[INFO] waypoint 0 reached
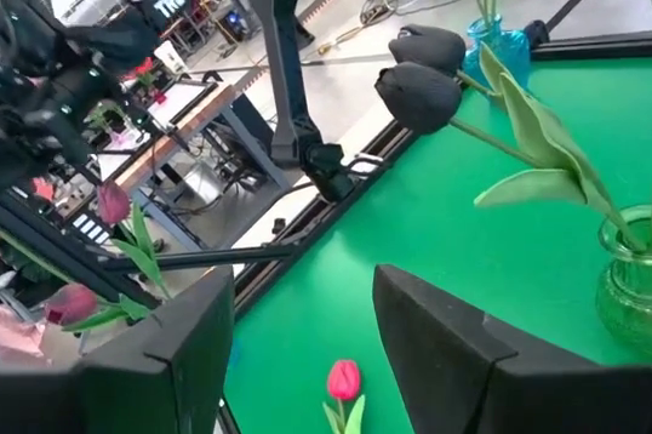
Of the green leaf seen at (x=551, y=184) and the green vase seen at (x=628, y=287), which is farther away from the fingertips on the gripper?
the green vase
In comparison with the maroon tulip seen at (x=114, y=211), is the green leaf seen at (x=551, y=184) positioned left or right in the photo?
right
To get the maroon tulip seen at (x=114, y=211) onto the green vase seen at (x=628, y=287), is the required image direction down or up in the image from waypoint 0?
down
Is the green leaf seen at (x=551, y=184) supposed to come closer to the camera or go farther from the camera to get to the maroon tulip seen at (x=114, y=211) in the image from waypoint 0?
farther
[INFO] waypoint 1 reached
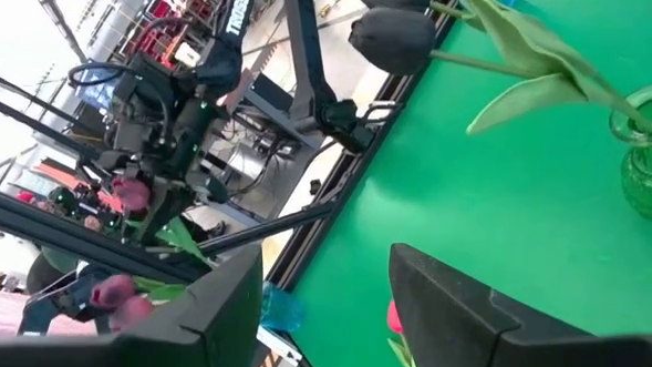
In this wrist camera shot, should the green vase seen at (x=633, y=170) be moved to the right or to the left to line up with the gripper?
left
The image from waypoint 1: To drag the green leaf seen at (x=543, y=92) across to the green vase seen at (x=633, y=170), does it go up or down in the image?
down
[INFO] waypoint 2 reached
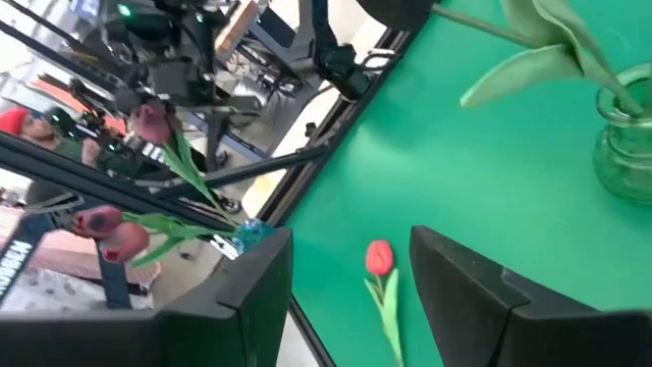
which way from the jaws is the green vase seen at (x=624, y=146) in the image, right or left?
right
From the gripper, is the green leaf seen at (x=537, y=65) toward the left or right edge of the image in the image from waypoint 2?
right
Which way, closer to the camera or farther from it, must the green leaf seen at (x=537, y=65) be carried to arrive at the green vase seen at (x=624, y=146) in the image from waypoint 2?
farther
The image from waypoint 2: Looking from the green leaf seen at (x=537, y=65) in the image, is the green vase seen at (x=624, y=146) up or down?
down
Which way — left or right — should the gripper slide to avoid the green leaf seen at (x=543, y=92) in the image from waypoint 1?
left
